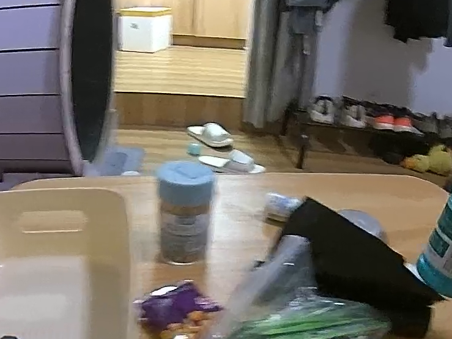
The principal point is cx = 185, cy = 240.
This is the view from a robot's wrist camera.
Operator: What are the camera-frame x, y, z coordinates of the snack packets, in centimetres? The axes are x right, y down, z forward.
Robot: [0.5, 6.2, 32.6]
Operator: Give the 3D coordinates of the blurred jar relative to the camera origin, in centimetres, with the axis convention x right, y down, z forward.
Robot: [0.8, -1.5, 37.9]
